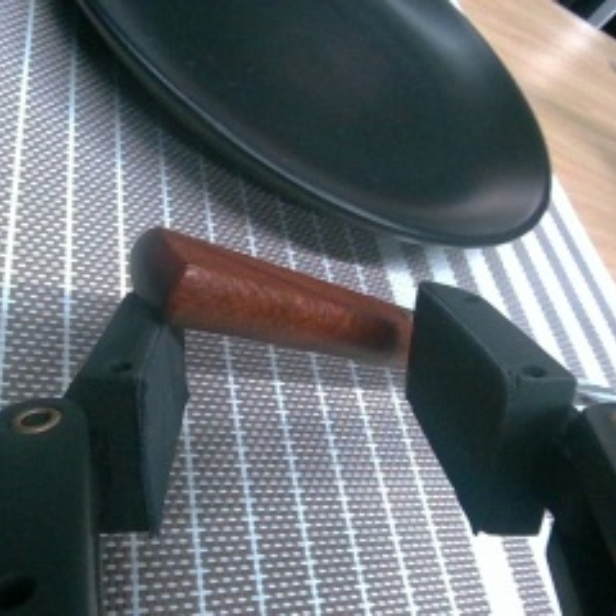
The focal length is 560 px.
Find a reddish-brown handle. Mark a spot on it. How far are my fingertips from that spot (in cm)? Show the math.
Where the fingertips would meet: pixel (296, 345), depth ≈ 11.4 cm
Reddish-brown handle: pixel (219, 291), depth ≈ 8.8 cm
Forward = object depth - fingertip depth = 8.8 - 11.4 = -2.6 cm
Right of the fingertips ≈ -1.4 cm
Down from the fingertips ≈ -1.0 cm
Straight-line distance = √(forward² + right² + down²) = √((-2.6)² + (-1.4)² + (-1.0)²) = 3.1 cm
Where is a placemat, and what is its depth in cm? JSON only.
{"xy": [1, 160], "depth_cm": 13.3}
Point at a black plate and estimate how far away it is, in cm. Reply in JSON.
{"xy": [355, 98], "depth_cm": 21.6}
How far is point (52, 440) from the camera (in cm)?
6.4
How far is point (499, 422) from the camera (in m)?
0.075
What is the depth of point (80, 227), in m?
0.134
